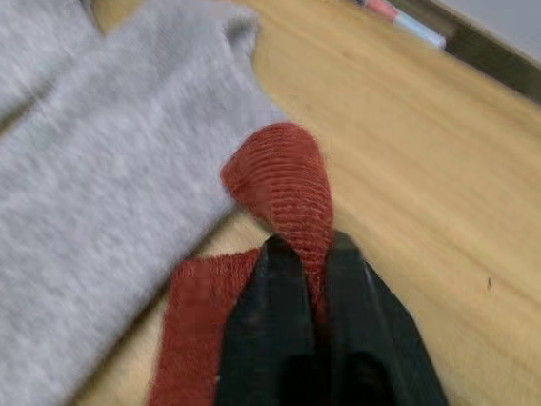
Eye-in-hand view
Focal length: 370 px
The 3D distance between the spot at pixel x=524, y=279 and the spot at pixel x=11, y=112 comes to 18 cm.
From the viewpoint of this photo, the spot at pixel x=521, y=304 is 10 cm away.
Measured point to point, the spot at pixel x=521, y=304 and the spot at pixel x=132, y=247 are 11 cm apart.
